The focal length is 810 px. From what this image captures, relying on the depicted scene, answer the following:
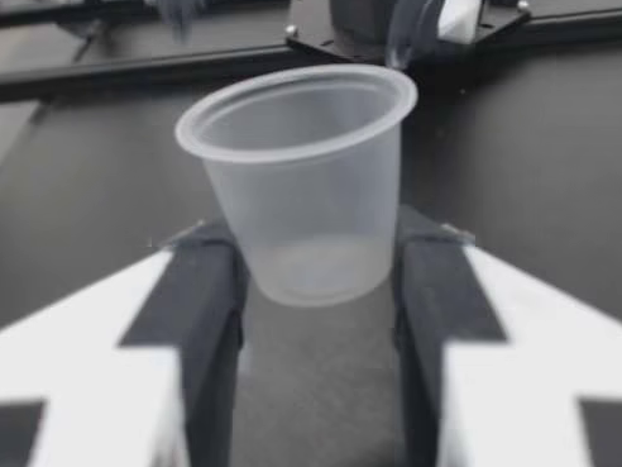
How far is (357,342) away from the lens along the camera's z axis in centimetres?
40.9

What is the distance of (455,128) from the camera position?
1.867ft

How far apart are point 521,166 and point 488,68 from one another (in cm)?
14.2

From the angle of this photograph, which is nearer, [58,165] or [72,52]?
[58,165]

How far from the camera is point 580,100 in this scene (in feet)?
1.859

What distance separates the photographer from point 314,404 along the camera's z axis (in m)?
0.389

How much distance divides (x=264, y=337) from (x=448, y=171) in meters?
0.175

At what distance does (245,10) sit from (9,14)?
0.248m

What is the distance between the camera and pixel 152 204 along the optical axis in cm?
54.4

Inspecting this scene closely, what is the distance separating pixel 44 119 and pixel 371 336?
0.387 metres

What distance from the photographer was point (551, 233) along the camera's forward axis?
1.473ft

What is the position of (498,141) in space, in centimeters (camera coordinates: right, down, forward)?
(12.7, -6.3, 54.7)

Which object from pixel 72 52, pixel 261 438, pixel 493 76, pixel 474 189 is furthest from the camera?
pixel 72 52

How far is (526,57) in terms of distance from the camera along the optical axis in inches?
24.83

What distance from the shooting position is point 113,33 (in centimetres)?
81.8

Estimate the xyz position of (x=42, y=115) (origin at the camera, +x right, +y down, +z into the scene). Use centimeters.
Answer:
(-22.5, -9.8, 67.3)

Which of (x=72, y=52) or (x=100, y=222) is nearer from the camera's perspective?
(x=100, y=222)

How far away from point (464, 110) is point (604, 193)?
0.142 meters

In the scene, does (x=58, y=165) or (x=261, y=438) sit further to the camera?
(x=58, y=165)

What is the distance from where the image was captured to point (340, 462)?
362 mm

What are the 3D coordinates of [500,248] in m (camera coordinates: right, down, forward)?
(0.105, 0.008, 0.447)

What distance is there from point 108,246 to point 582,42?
39.6cm

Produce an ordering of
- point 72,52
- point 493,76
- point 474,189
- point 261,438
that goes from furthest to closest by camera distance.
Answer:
point 72,52, point 493,76, point 474,189, point 261,438
